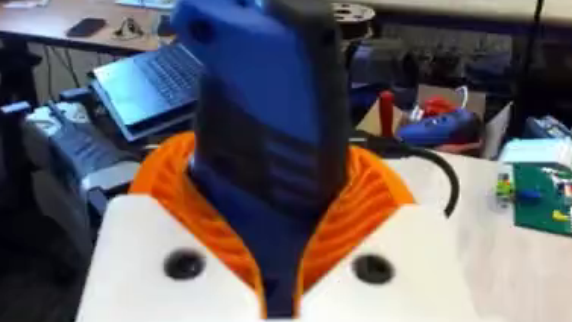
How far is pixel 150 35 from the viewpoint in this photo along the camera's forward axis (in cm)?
165.4

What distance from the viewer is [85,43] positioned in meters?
1.602

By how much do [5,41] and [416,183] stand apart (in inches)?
62.12

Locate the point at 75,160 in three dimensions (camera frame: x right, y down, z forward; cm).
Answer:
(-17.6, -0.1, 45.8)

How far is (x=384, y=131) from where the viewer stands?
1081mm

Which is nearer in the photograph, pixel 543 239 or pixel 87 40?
pixel 543 239

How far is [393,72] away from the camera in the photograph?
2811mm

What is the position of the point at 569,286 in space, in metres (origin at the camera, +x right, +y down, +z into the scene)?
(0.318, 0.139, 0.653)

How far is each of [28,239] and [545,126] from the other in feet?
5.628

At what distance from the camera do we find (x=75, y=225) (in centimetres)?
49.0

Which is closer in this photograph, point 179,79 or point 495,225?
point 495,225

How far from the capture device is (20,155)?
1.862ft

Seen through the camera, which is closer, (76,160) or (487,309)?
(76,160)

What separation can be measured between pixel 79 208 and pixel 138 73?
0.732 m

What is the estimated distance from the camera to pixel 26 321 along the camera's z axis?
1677 mm

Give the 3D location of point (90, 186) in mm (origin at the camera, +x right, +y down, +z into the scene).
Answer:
(-152, 19, 429)

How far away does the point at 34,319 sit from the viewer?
167.8 centimetres

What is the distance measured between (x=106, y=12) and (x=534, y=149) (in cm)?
145.9

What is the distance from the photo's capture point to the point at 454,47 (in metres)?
3.120

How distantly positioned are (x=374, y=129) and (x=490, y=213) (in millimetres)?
384

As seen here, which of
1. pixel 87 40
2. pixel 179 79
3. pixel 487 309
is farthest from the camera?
pixel 87 40

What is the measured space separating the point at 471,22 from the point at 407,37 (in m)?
1.290

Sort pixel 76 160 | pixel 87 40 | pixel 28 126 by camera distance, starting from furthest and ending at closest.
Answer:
1. pixel 87 40
2. pixel 28 126
3. pixel 76 160
